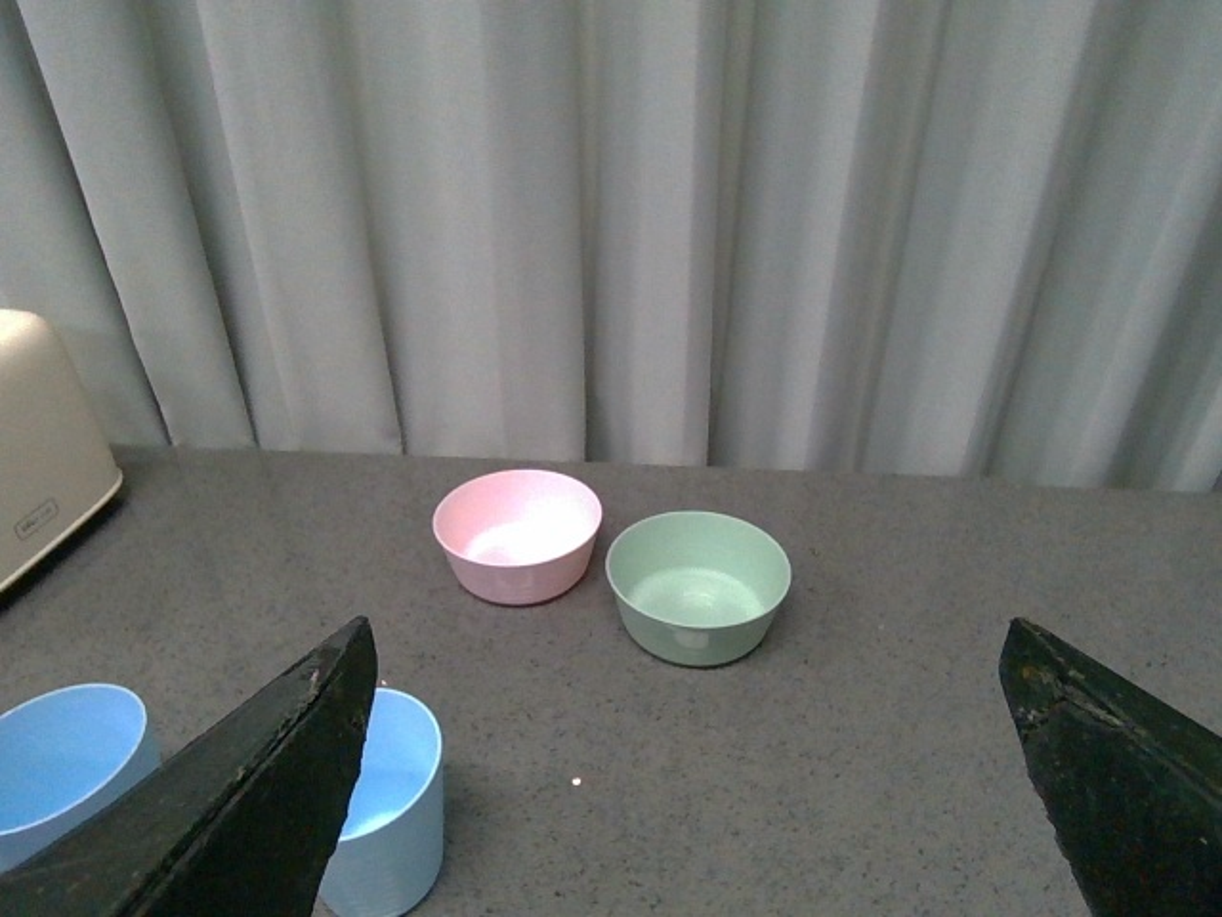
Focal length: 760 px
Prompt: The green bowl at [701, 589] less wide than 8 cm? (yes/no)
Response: no

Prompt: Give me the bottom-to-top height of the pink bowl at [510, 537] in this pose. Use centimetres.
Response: It stands 4.6 cm high.

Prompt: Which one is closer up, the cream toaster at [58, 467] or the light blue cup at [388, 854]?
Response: The light blue cup is nearer.

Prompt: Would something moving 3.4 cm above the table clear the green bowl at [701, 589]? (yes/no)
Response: no

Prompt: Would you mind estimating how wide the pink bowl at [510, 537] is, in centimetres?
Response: Somewhere near 11.3 cm.

